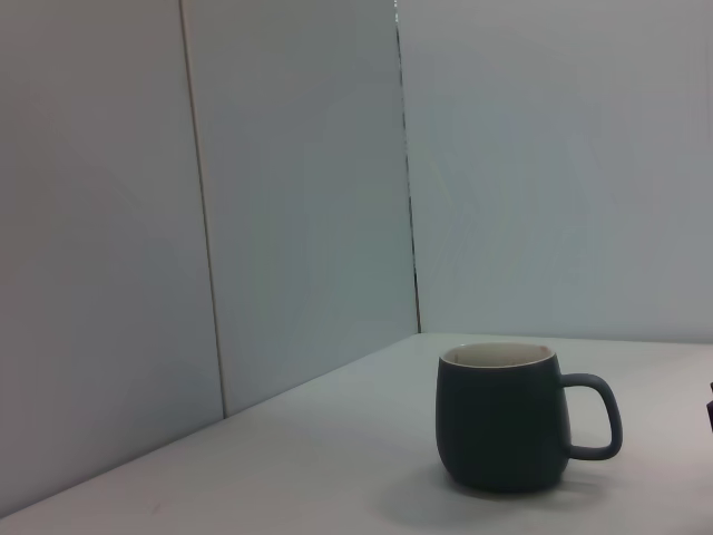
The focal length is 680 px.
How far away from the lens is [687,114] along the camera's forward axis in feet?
2.504

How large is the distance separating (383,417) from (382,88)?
483 millimetres

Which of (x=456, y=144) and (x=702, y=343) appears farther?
(x=456, y=144)

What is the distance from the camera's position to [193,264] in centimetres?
64.6

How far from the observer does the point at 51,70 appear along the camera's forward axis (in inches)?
20.76

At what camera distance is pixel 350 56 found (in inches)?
33.95

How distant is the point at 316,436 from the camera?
605 mm

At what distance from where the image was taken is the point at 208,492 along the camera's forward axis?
51.0 centimetres

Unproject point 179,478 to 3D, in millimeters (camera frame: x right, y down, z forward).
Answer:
(-134, 165, 541)

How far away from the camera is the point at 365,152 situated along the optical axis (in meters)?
0.895

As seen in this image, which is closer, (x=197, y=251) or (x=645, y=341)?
(x=197, y=251)

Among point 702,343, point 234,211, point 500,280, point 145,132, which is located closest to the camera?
point 145,132

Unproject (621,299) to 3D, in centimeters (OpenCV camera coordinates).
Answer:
(33.4, 3.5, 84.0)

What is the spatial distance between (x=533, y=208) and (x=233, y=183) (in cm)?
40.8

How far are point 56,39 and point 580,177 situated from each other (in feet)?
1.982

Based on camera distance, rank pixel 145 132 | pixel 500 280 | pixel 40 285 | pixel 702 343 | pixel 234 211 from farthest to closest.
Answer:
pixel 500 280 → pixel 702 343 → pixel 234 211 → pixel 145 132 → pixel 40 285

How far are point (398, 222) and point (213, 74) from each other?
380 mm

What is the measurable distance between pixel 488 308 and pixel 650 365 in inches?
10.23

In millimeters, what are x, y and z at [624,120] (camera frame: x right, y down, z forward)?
(323, -176, 803)

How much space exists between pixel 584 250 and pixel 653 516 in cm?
49.6

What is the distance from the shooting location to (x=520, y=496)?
1.479 feet

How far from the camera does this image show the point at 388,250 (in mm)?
941

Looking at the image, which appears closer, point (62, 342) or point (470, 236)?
point (62, 342)
